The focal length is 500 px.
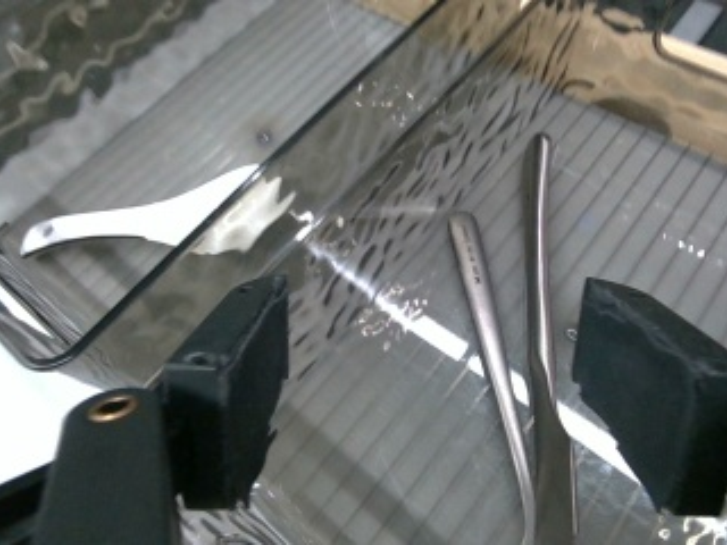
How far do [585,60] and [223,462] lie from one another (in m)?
0.252

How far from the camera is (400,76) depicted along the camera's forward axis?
185 mm

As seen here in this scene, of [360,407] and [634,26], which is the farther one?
[634,26]

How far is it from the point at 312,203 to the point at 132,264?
10.7 centimetres

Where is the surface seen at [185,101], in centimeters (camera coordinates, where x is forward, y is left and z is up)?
(28.5, 10.1, 9.8)

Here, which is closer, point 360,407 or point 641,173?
point 360,407

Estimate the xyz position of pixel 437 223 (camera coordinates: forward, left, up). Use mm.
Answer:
(223, -34, 22)

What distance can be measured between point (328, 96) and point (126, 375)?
0.182 meters

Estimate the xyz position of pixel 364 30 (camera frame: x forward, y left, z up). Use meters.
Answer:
(0.294, -0.001, 0.144)

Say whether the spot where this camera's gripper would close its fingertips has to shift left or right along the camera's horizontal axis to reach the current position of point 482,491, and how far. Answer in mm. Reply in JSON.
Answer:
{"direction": "right", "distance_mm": 29}

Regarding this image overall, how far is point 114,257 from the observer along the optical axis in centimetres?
24.0

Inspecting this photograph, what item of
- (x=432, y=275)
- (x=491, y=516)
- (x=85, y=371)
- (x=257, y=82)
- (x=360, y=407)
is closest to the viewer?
(x=85, y=371)

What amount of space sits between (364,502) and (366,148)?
0.131 metres

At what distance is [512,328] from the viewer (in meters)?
0.198

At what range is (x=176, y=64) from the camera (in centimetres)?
29.0

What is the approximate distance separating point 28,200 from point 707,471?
306 mm

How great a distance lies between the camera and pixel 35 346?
0.144 metres

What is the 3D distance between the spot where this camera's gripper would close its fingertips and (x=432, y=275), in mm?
104

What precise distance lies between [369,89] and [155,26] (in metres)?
0.175

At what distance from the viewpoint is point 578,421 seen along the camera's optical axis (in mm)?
179

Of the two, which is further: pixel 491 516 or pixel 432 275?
pixel 432 275

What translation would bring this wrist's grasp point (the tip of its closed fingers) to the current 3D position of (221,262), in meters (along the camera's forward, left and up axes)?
(0.051, 0.059, 0.010)

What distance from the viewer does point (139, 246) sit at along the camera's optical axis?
24.2 cm

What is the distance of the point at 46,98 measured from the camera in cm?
26.8

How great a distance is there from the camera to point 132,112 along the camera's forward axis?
28.1 centimetres

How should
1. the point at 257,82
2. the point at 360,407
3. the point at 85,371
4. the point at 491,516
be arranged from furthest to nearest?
the point at 257,82 → the point at 360,407 → the point at 491,516 → the point at 85,371

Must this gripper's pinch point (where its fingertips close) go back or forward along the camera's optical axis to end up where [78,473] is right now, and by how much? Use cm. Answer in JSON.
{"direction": "back", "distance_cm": 5.6}
